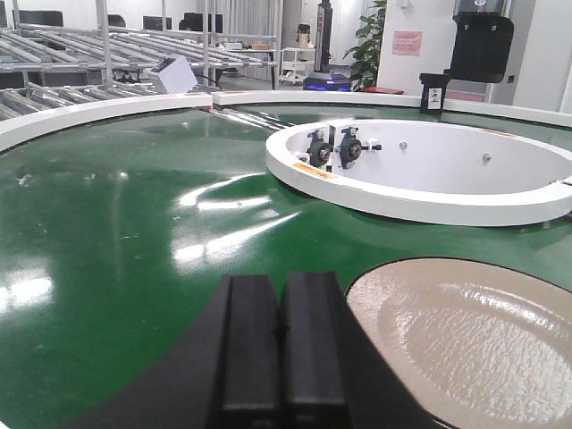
Input: quick check: the green belt located at (116, 231) or the disk located at (465, 349) closer to cam?
Output: In the comparison between the green belt located at (116, 231) and the disk located at (465, 349), the closer to the camera is the disk.
Input: I'd like the distance from the camera to the spot at (443, 368).
Output: The spot at (443, 368) sits 12 in from the camera.
Input: The spot at (349, 158): how much farther than the spot at (335, 291)?
Output: The depth of the spot at (349, 158) exceeds that of the spot at (335, 291) by 37 in.
Input: For this image, determine the depth of the spot at (356, 164).
Output: The distance between the camera and the spot at (356, 164) comes out to 43 in.
Input: What's the distance to the spot at (97, 378) from the camera position?
Output: In this image, the depth of the spot at (97, 378) is roughly 12 in.
Input: What's the distance from my viewpoint to the spot at (182, 124)?
Output: In this image, the depth of the spot at (182, 124) is roughly 43 in.
Input: Tell me how far into the scene the spot at (108, 106) sits, measured from the camera.
Output: The spot at (108, 106) appears at a camera distance of 44 in.
